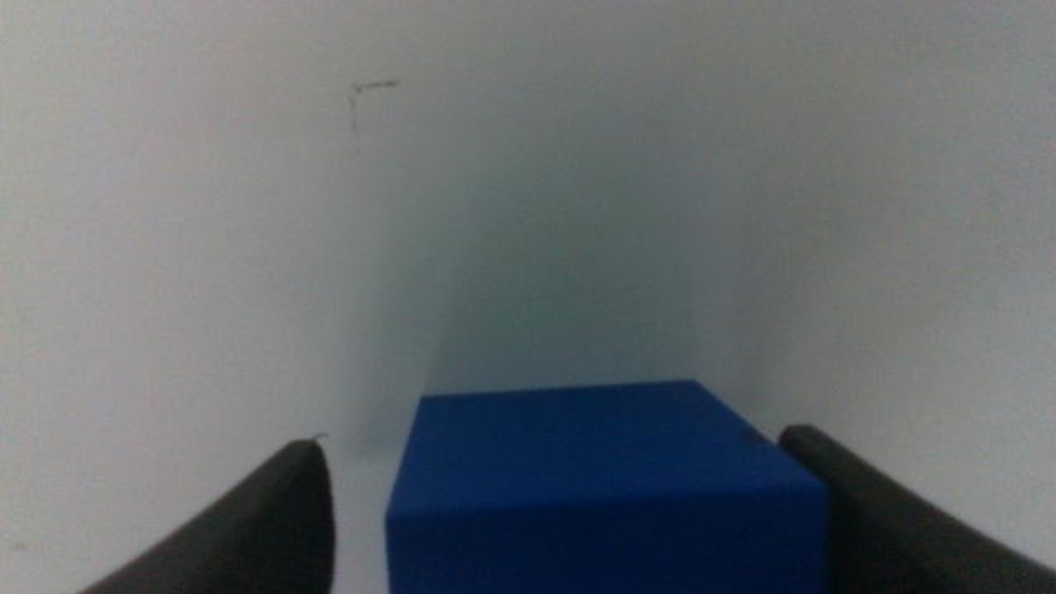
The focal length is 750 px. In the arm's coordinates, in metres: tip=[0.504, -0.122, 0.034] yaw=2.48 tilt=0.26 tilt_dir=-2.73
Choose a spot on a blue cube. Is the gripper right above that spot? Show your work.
Blue cube: pixel (603, 485)
Going straight down, the gripper lands at: (552, 492)
Error right in the image ≈ 0.004 m
Error up in the image ≈ 0.007 m
Image right, in the arm's axes = (cos(yaw), sin(yaw)) = (cos(2.48), sin(2.48)) = (-0.789, 0.614)
Image up, in the arm's axes = (-sin(yaw), cos(yaw)) = (-0.614, -0.789)
Move = error right * image right + error up * image up = 0.004 * (-0.789, 0.614) + 0.007 * (-0.614, -0.789) = (-0.007, -0.003) m
New position = tip + move = (0.504, -0.122) + (-0.007, -0.003) = (0.497, -0.125) m
Length of the move = sqrt((-0.007)^2 + (-0.003)^2) = 0.008 m
Lined up (within 0.02 m)? 0.008 < 0.02, so yes
